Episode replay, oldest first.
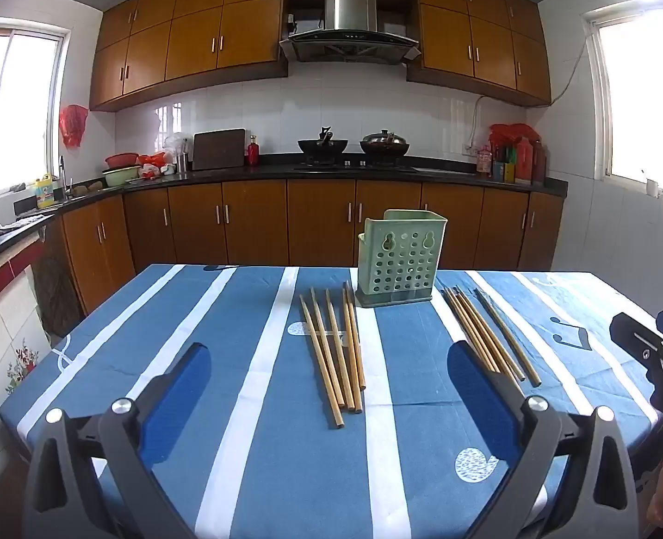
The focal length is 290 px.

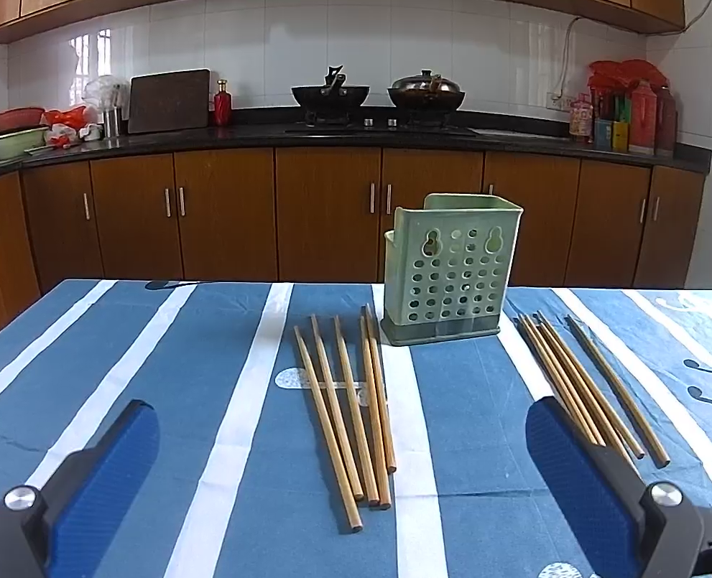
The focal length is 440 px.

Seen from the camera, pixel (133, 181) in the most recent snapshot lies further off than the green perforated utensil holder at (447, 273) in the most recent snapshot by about three feet.
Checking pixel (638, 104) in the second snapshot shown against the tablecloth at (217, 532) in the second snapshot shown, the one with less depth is the tablecloth at (217, 532) in the second snapshot shown.
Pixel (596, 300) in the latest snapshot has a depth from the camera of two feet.
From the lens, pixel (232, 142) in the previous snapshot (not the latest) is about six feet away.
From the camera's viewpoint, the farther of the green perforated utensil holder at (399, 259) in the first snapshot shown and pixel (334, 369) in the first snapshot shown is the green perforated utensil holder at (399, 259) in the first snapshot shown.
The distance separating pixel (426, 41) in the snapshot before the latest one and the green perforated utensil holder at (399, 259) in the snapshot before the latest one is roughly six feet.
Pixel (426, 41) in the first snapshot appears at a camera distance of four feet.
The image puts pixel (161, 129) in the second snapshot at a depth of six feet.
